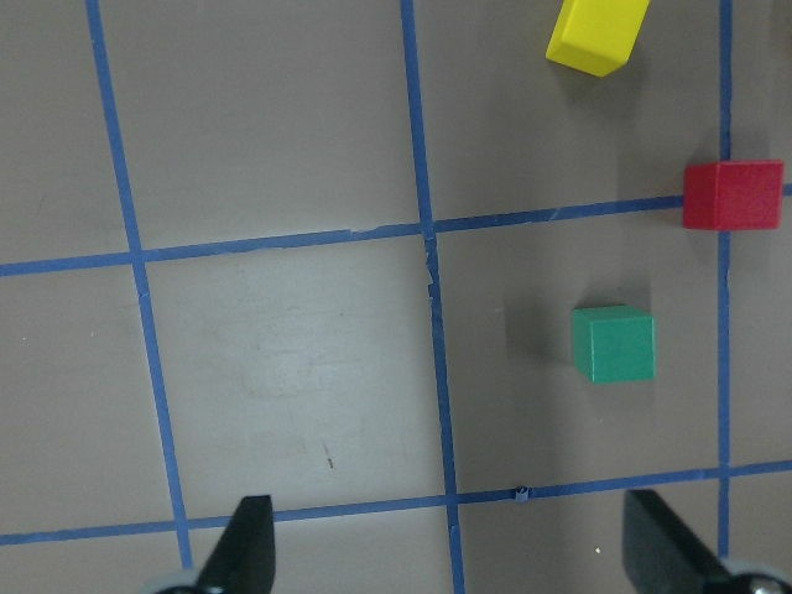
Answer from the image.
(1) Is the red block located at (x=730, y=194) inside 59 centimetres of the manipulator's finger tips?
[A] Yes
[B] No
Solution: A
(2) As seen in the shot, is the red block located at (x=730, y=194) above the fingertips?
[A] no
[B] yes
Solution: B
